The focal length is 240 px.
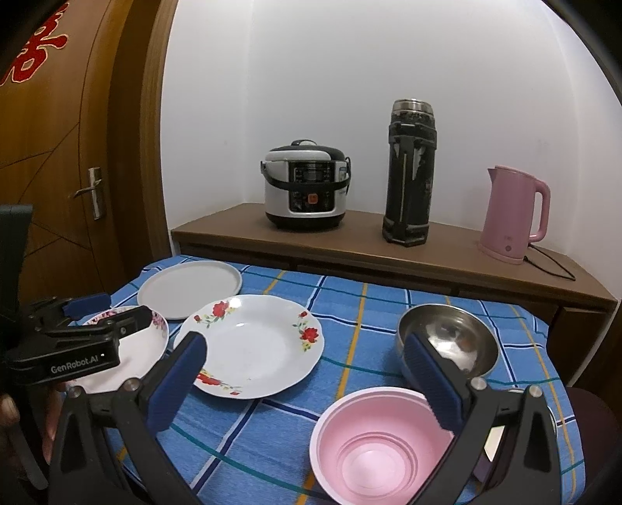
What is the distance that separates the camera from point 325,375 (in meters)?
0.243

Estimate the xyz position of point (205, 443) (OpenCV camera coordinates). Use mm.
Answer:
(-88, 160, 156)

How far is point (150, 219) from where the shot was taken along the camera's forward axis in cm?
50.3

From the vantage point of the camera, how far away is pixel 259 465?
0.472 feet

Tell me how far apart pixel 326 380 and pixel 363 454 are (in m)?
0.097

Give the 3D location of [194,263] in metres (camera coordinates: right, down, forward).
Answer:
(-0.232, -0.003, 0.475)

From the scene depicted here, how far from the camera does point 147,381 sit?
6.4 centimetres

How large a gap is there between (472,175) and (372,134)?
372 mm

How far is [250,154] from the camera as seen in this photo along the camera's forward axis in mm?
828

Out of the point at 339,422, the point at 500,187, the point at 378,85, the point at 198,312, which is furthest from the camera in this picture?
the point at 378,85

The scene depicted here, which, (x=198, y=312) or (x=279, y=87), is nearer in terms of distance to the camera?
(x=198, y=312)

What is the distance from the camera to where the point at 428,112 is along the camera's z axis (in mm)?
376

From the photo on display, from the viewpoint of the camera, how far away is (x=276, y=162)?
49.4 cm

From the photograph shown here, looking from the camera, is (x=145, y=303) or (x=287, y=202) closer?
(x=145, y=303)

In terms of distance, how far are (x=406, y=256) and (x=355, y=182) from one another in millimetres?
423

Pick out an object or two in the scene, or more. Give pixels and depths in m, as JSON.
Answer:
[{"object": "steel bowl", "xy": [447, 342], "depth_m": 0.239}, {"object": "pink bowl", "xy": [373, 447], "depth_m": 0.156}, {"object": "red-flowered plate", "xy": [253, 346], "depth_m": 0.277}, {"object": "grey plate", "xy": [191, 288], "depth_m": 0.400}]

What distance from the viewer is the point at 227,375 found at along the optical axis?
0.232 meters

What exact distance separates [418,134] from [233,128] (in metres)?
0.645
